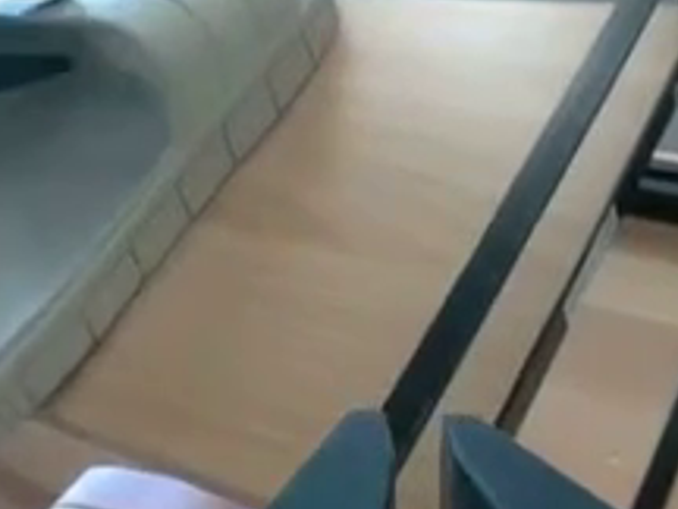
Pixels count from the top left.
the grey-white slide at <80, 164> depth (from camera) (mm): 316
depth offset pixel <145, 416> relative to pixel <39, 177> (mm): -47
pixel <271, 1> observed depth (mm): 324
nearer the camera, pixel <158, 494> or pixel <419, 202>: pixel <419, 202>
